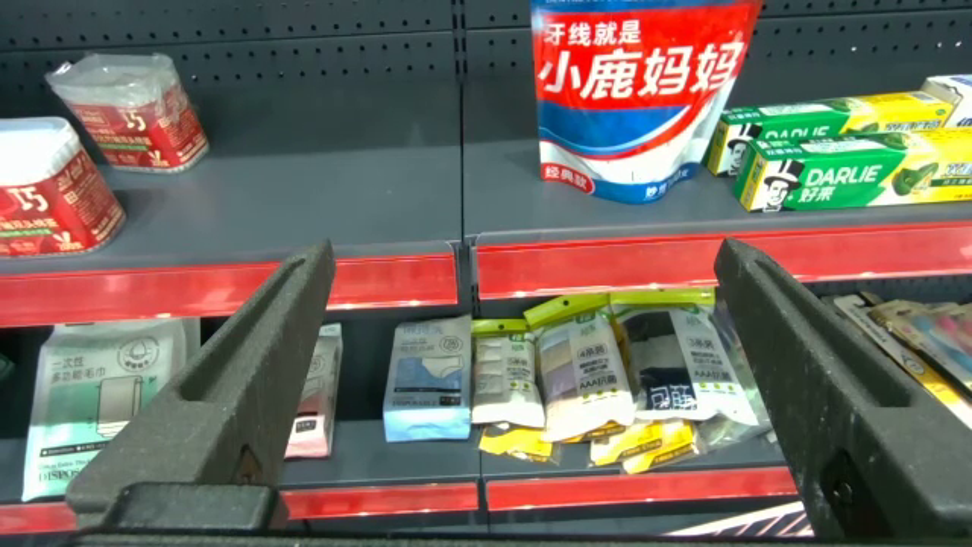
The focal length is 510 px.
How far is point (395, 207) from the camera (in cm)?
40.7
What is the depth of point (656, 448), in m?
0.638
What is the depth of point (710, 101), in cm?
35.4
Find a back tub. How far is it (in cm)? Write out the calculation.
Pixel: (131, 105)
Opposite edges: (88, 133), (183, 89)
Span in pixels = sqrt((183 - 88)^2 + (133 - 89)^2) = 105 px
True span ≈ 9.1 cm
Depth = focal length * true span / span in pixels = 510 * 9.1 / 105 = 44.2 cm
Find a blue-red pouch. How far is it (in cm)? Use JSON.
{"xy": [646, 91], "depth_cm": 34.0}
